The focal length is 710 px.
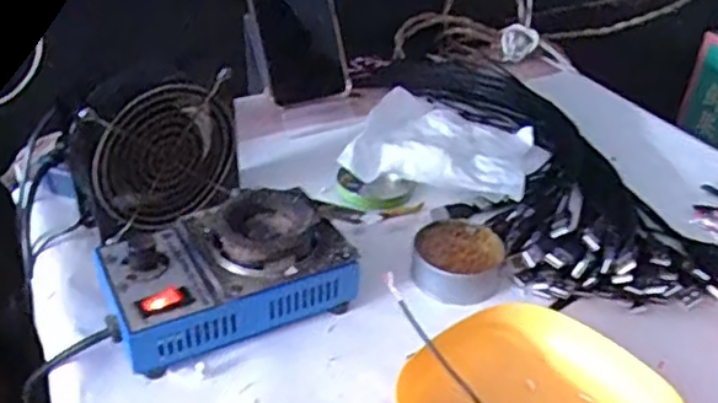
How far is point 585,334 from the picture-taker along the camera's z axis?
1.410ft

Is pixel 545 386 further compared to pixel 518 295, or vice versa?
pixel 518 295

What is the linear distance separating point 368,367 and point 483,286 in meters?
0.10

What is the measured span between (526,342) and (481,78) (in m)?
0.35

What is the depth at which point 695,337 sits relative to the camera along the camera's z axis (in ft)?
1.57

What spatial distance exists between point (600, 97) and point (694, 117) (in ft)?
1.24

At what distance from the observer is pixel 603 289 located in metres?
0.49

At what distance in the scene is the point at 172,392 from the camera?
415 millimetres

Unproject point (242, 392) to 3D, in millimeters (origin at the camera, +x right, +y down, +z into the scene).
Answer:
(-69, 113, 418)

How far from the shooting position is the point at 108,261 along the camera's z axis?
0.45 meters

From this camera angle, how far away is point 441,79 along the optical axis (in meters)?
0.73

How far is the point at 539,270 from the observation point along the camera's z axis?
0.50m

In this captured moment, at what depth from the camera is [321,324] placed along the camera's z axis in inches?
18.40

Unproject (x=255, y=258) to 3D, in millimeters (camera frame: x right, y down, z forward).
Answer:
(-65, 36, 443)

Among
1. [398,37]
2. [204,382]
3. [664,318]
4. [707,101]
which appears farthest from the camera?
[707,101]

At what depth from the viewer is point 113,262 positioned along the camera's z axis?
17.71 inches

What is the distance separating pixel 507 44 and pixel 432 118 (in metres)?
0.20

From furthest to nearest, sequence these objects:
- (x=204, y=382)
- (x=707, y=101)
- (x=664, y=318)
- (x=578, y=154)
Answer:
(x=707, y=101) > (x=578, y=154) > (x=664, y=318) > (x=204, y=382)

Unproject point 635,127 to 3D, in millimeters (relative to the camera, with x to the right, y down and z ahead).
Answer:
(266, -72, 682)

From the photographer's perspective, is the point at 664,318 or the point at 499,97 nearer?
the point at 664,318

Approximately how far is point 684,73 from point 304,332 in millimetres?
803

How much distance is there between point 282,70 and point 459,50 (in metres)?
0.22

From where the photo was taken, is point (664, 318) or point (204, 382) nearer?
point (204, 382)
